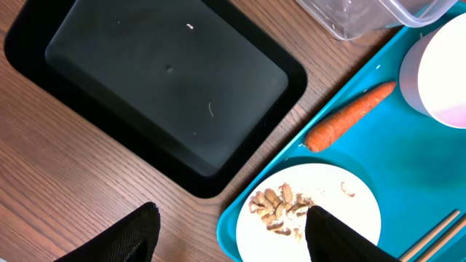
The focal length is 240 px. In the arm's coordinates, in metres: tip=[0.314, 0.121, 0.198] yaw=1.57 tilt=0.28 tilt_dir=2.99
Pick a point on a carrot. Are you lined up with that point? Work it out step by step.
Carrot: at (328, 131)
Spot straight below the gripper: (226, 129)
Error right in the picture ≈ 0.116 m
Error up in the picture ≈ 0.003 m
Picture right, in the arm's axes = (cos(yaw), sin(yaw)) = (cos(1.57), sin(1.57)) = (0.001, 1.000)
Picture up, in the arm's axes = (-sin(yaw), cos(yaw)) = (-1.000, 0.001)
Move = error right × picture right + error up × picture up = 0.116 × (0.001, 1.000) + 0.003 × (-1.000, 0.001) = (-0.003, 0.116) m
New position = tip + move = (0.314, 0.121) + (-0.003, 0.116) = (0.311, 0.237) m
Length of the move = √((-0.003)² + 0.116²) = 0.116 m
Lined up (within 0.02 m)? 0.116 ≥ 0.02, so no
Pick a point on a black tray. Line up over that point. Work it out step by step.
Black tray: at (164, 68)
Spot straight below the gripper: (226, 129)
Error right in the picture ≈ -0.073 m
Error up in the picture ≈ 0.073 m
Picture right, in the arm's axes = (cos(yaw), sin(yaw)) = (cos(1.57), sin(1.57)) = (0.001, 1.000)
Picture up, in the arm's axes = (-sin(yaw), cos(yaw)) = (-1.000, 0.001)
Move = error right × picture right + error up × picture up = -0.073 × (0.001, 1.000) + 0.073 × (-1.000, 0.001) = (-0.073, -0.073) m
New position = tip + move = (0.314, 0.121) + (-0.073, -0.073) = (0.241, 0.048) m
Length of the move = √((-0.073)² + (-0.073)²) = 0.103 m
Lined up before the move (within 0.02 m)? 0.103 ≥ 0.02, so no
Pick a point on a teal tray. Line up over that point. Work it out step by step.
Teal tray: at (402, 151)
Spot straight below the gripper: (226, 129)
Error right in the picture ≈ 0.231 m
Error up in the picture ≈ -0.029 m
Picture right, in the arm's axes = (cos(yaw), sin(yaw)) = (cos(1.57), sin(1.57)) = (0.001, 1.000)
Picture up, in the arm's axes = (-sin(yaw), cos(yaw)) = (-1.000, 0.001)
Move = error right × picture right + error up × picture up = 0.231 × (0.001, 1.000) + (-0.029) × (-1.000, 0.001) = (0.029, 0.231) m
New position = tip + move = (0.314, 0.121) + (0.029, 0.231) = (0.343, 0.352) m
Length of the move = √(0.029² + 0.231²) = 0.233 m
Lined up before the move (within 0.02 m)? 0.233 ≥ 0.02, so no
